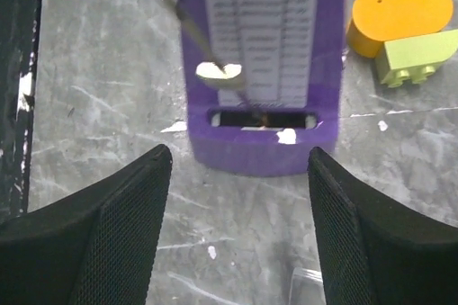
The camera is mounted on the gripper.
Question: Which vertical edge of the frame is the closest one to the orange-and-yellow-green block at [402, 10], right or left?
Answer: right

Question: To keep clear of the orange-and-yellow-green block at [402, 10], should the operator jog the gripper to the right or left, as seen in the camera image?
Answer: left

